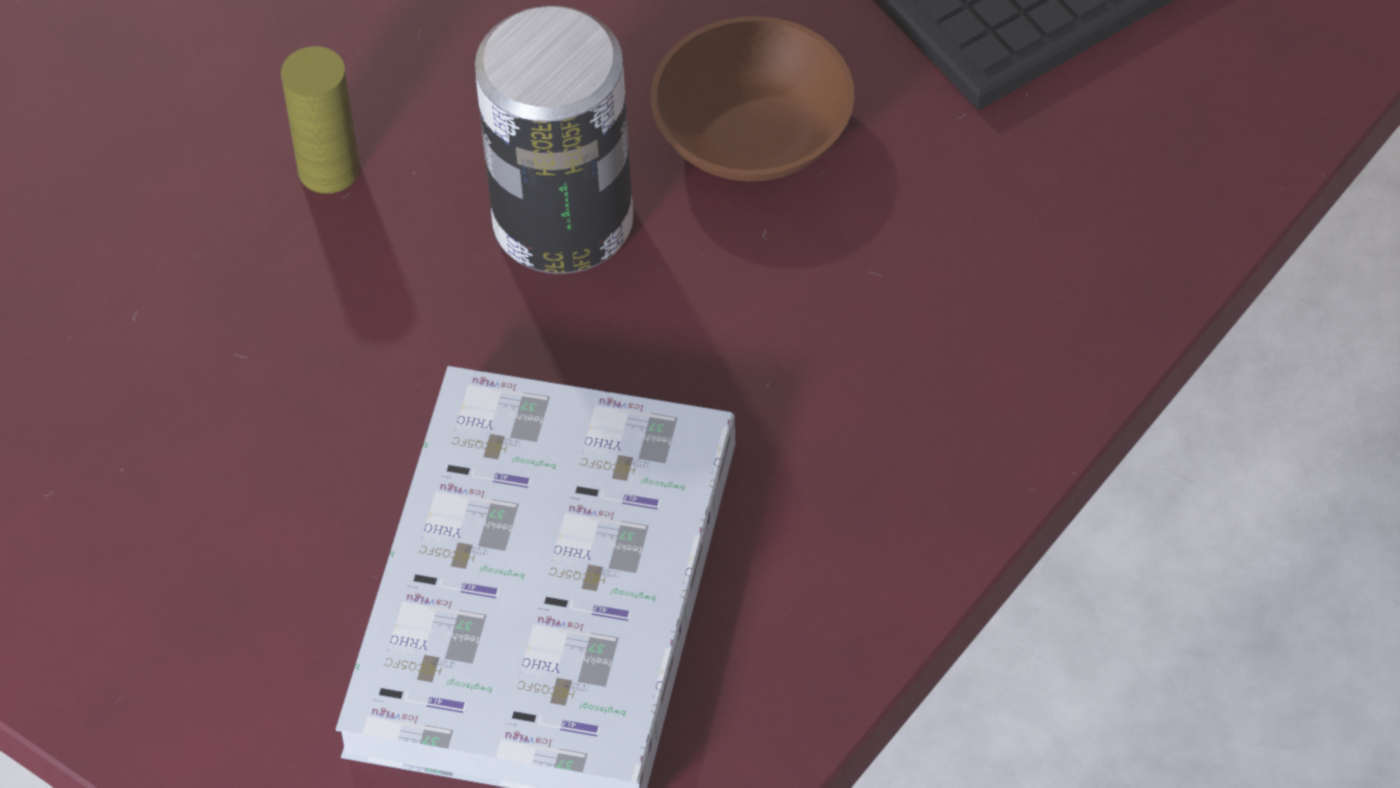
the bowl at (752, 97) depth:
1.98m
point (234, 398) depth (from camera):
1.90m
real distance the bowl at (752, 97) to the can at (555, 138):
0.17m
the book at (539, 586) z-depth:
1.80m
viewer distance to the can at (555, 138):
1.84m
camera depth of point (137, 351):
1.91m
